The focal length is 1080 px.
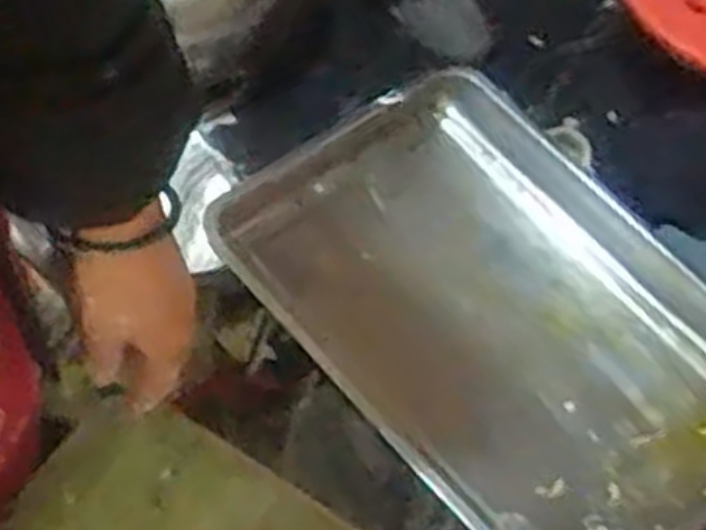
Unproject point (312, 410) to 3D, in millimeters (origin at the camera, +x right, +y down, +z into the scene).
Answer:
(-49, 173, 1290)

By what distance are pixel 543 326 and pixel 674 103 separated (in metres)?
0.601

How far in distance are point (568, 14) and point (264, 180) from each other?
0.703 metres

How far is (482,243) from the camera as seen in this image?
109.6 cm

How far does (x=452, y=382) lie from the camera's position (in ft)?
3.289

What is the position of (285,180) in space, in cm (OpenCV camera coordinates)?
(-6.8, -8.4, 108.1)

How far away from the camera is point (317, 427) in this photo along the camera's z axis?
1.288 metres

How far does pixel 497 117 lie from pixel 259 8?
44.7 cm

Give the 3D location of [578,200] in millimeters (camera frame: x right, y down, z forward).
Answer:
(210, -61, 1097)

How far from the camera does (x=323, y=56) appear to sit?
1.757 metres

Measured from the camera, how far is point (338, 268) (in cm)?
103.5

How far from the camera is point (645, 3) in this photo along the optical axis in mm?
1315

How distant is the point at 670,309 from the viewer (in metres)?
1.087

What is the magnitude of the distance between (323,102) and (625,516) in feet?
3.101

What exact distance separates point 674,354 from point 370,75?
80.6cm

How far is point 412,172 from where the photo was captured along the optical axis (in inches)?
44.01

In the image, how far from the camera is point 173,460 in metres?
0.670

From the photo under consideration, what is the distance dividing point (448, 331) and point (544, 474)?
153 mm
